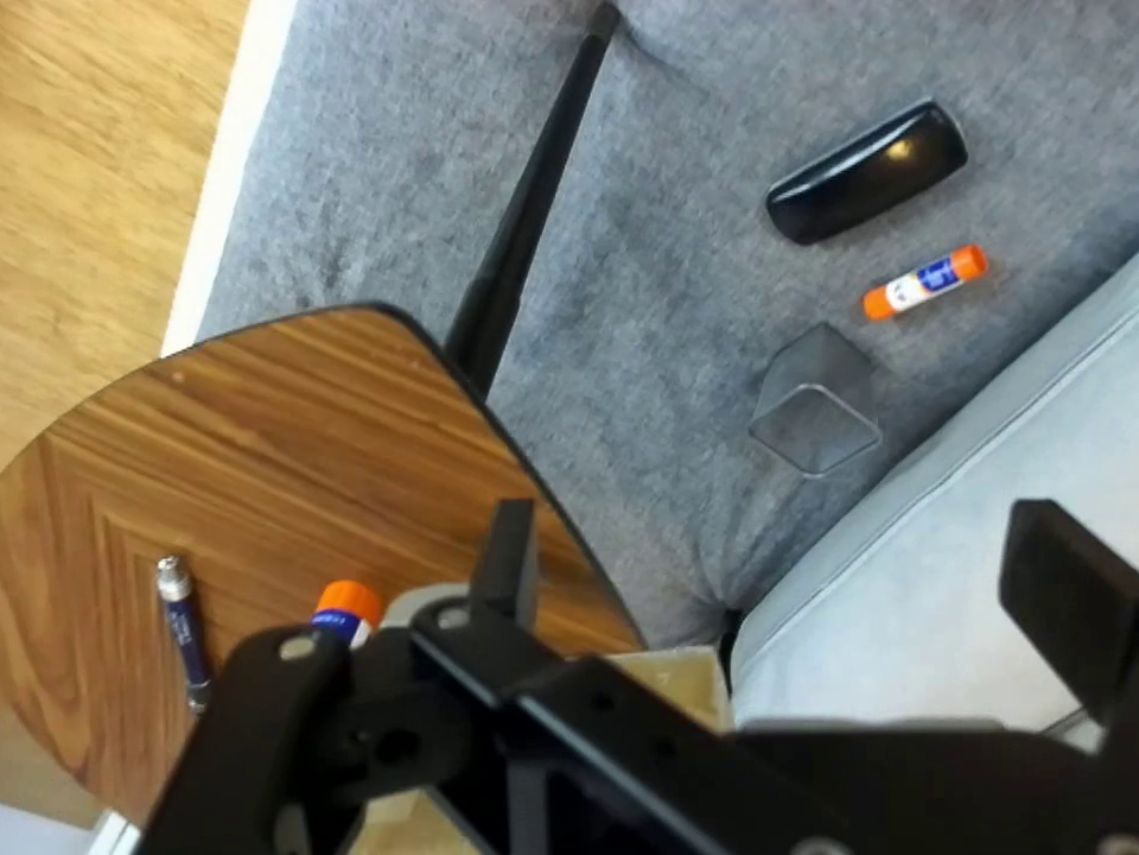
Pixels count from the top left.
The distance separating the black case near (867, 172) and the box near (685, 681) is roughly 46.4 cm.
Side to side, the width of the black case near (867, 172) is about 6.0 cm.
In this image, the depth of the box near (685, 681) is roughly 37.9 cm.
